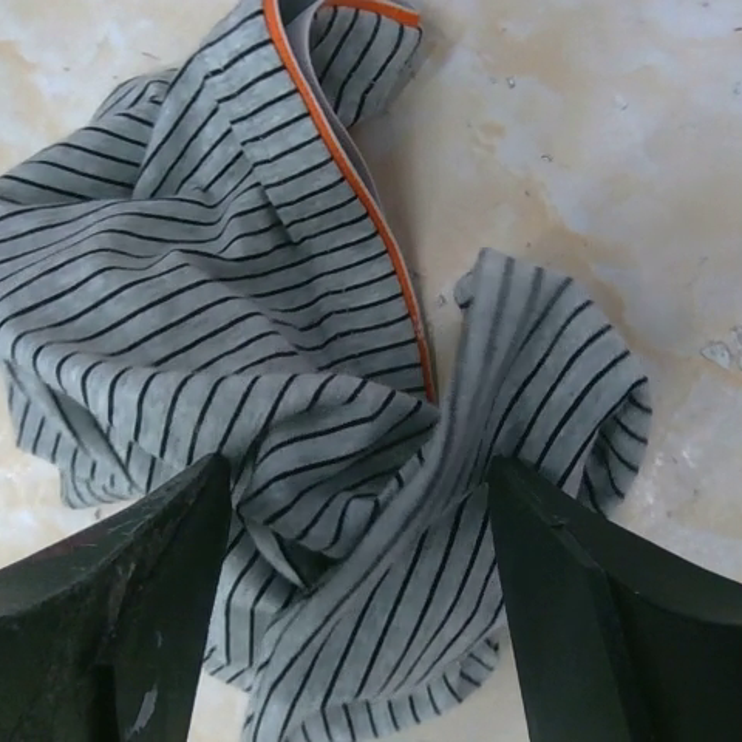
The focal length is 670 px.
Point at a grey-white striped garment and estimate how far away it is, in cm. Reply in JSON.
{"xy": [195, 320], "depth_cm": 16.1}
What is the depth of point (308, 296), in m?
0.177
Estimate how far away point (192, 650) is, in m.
0.112
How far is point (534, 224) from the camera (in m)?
0.180
